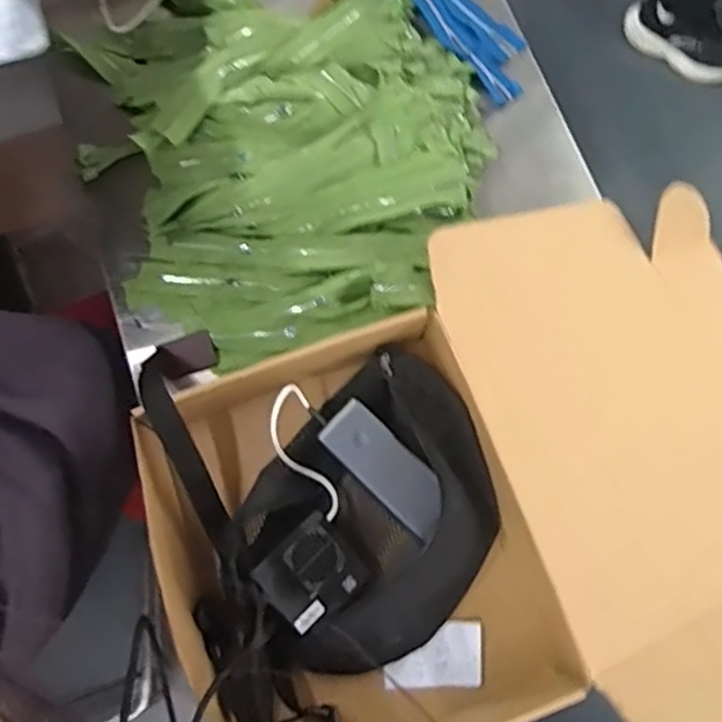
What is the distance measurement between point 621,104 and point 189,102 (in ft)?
4.727

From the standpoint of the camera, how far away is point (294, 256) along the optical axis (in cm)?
66.6

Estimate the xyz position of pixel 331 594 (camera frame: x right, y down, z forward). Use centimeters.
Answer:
(-2.4, 19.1, 56.5)

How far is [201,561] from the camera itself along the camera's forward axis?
618 millimetres

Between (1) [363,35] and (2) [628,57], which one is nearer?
(1) [363,35]

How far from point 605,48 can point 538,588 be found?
1541 mm

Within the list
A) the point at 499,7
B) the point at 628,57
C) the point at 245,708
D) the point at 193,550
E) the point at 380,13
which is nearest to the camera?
the point at 245,708

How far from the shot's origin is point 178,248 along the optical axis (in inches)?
26.71

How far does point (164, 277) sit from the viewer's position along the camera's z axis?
2.211 ft

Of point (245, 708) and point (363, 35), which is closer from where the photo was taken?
point (245, 708)

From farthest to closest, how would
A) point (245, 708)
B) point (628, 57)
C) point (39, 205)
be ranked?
1. point (628, 57)
2. point (39, 205)
3. point (245, 708)

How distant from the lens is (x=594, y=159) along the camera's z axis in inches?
72.81

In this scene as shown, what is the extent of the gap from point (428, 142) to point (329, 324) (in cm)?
19.6

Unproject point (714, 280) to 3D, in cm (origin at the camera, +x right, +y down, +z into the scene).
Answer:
(35.5, -8.1, 69.0)

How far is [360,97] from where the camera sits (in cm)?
66.4

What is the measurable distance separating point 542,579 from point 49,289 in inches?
38.25

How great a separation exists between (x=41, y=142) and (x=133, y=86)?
649 millimetres

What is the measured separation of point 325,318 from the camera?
2.132 ft

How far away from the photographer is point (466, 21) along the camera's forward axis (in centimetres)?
75.8

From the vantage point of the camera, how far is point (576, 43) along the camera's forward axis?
1731 mm

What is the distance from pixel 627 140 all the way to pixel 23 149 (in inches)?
56.10

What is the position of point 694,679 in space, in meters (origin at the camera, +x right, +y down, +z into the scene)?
(0.255, 0.244, 0.526)

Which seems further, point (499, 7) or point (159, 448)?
point (499, 7)
